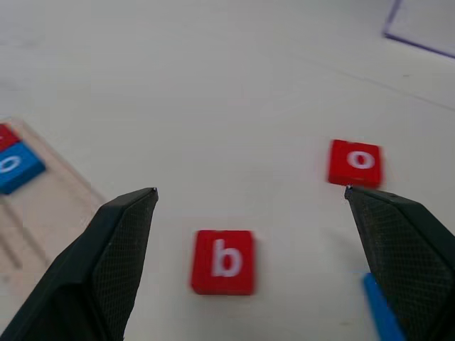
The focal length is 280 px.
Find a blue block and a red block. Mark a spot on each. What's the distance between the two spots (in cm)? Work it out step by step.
Blue block: at (19, 163), depth ≈ 19.1 cm
Red block: at (223, 262), depth ≈ 13.8 cm
Difference across the image ≈ 14.9 cm
Depth difference = 19.1 - 13.8 = 5.3 cm
Total distance = √(difference across the image² + depth difference²) = √(14.9² + 5.3²) = 15.8 cm
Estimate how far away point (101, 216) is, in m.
0.073
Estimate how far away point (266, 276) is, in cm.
14.3
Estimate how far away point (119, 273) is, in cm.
6.8
